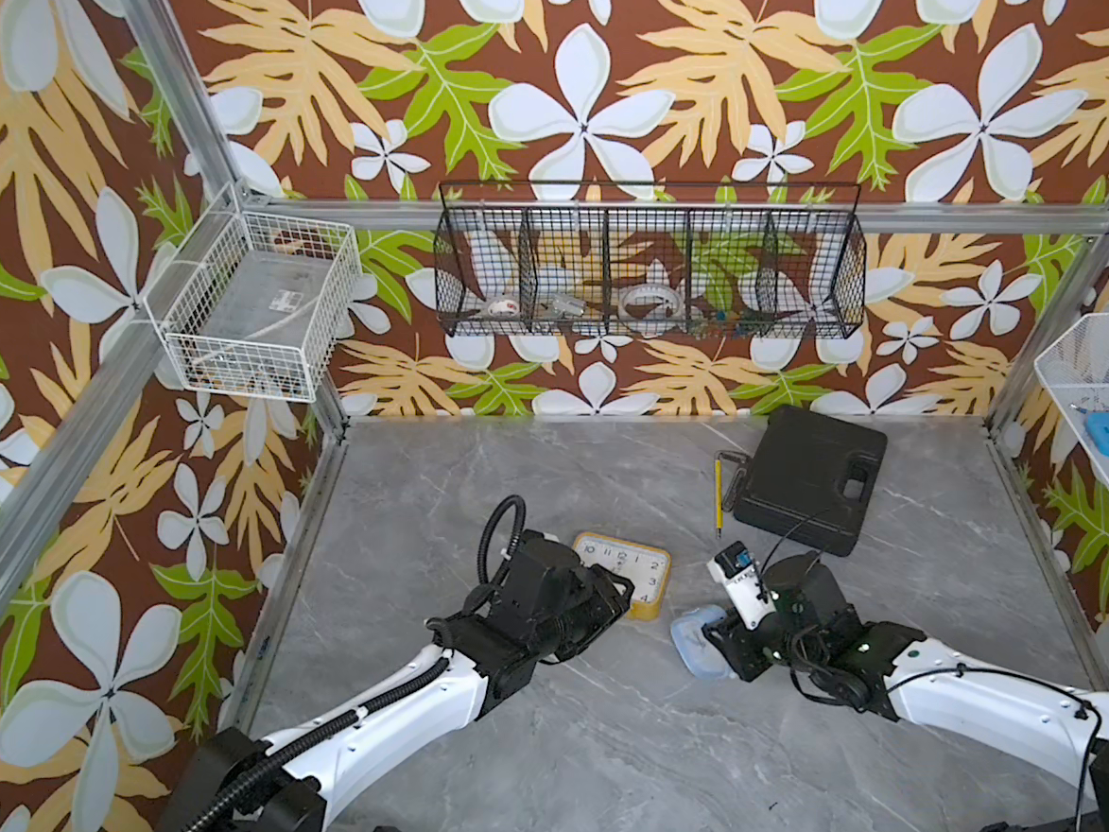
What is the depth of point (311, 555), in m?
1.064
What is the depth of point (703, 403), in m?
1.249
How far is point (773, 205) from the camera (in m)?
0.946
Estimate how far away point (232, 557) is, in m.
0.960
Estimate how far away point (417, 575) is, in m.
1.032
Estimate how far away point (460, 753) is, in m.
0.868
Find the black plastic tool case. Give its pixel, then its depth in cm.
(808, 478), 106.9 cm
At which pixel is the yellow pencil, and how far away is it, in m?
(719, 474), 1.150 m
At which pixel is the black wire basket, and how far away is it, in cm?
(528, 258), 98.1 cm
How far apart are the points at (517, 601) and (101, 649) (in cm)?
44.5
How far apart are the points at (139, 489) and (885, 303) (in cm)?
103.8
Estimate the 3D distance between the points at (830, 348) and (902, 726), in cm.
59.9
